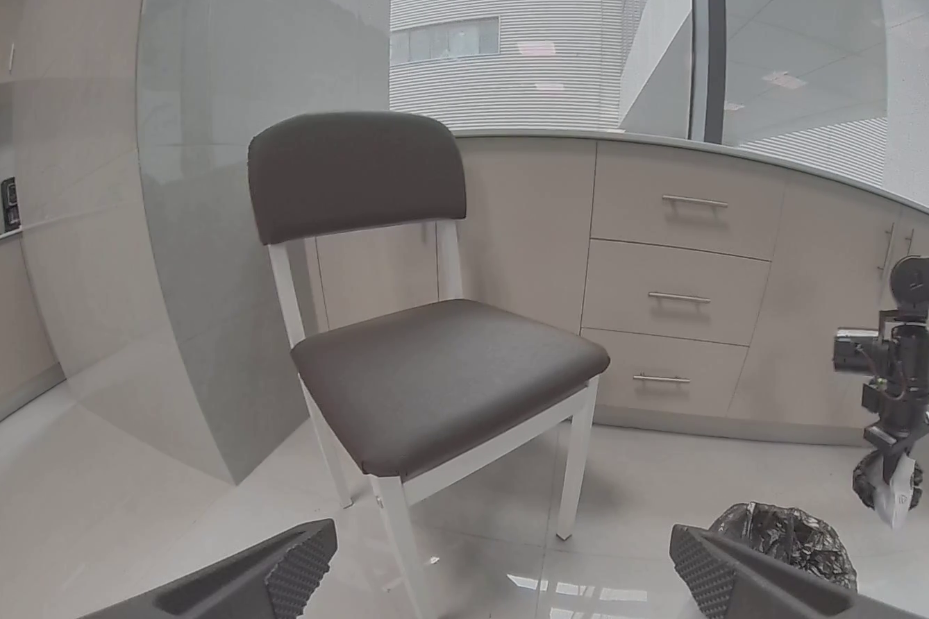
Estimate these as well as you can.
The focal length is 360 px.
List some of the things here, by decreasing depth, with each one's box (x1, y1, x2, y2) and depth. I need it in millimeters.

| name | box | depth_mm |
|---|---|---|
| beige drawer cabinet | [583, 328, 746, 417] | 907 |
| beige drawer cabinet | [583, 239, 769, 345] | 825 |
| beige drawer cabinet | [592, 143, 785, 260] | 698 |

